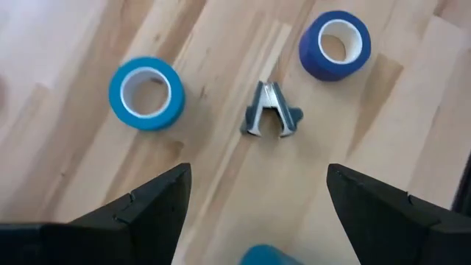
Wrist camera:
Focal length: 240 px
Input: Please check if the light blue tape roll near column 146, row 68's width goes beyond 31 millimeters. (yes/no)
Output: Yes.
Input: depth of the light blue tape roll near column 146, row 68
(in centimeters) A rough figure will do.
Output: 20
